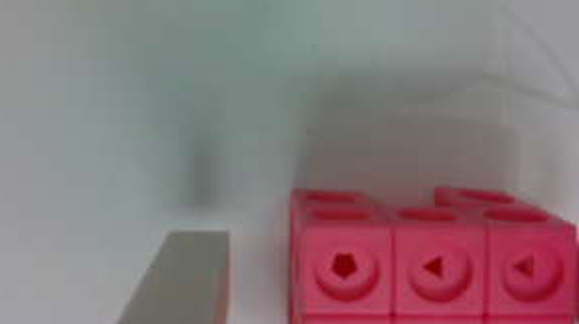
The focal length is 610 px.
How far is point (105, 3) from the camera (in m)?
0.164
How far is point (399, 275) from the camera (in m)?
0.131
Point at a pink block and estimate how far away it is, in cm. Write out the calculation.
Location: (439, 243)
Edge pixels: (433, 208), (433, 312)
Span in pixels = 312 - 208 = 104 px
True span ~ 2.4 cm
Depth = focal length * true span / span in pixels = 610 * 2.4 / 104 = 14.1 cm
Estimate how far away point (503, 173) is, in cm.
16.8
